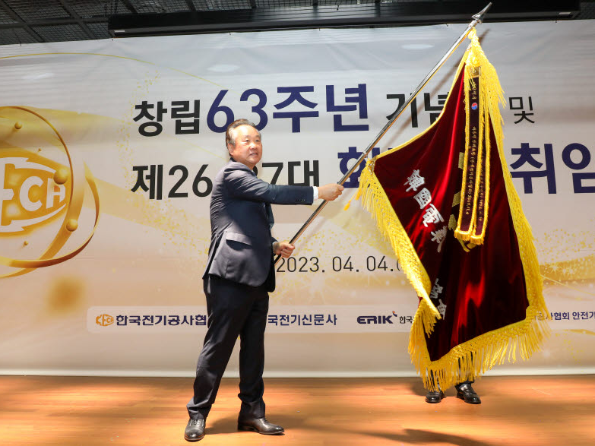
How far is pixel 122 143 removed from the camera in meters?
3.21

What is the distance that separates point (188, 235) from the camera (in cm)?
306

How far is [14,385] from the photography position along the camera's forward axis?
2686 mm

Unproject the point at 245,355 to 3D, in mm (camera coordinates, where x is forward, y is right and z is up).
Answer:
(1810, -224, -570)

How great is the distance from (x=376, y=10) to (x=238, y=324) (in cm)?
268

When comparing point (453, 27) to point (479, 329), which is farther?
point (453, 27)

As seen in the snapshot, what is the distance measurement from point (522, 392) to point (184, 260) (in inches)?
91.0

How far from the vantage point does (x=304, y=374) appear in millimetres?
2913

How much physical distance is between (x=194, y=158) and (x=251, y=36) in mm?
1073

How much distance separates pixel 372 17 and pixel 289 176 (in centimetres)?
139

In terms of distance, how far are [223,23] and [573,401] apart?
133 inches

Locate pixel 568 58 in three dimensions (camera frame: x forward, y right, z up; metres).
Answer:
(3.15, 2.01, 1.22)

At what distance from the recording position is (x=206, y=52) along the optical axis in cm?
329

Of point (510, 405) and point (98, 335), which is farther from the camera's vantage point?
point (98, 335)

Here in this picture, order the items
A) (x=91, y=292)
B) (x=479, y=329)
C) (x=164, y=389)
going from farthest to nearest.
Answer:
(x=91, y=292) → (x=164, y=389) → (x=479, y=329)

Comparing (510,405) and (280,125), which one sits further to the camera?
(280,125)

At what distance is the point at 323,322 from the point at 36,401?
178cm

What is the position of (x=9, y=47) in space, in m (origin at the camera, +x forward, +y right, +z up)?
(3.40, -2.36, 1.43)

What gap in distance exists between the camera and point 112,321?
119 inches

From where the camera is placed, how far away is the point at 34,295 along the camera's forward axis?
3.10 metres

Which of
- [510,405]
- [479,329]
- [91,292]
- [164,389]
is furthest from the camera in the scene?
[91,292]

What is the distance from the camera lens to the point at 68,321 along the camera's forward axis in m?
3.05

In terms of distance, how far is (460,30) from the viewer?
3187 mm
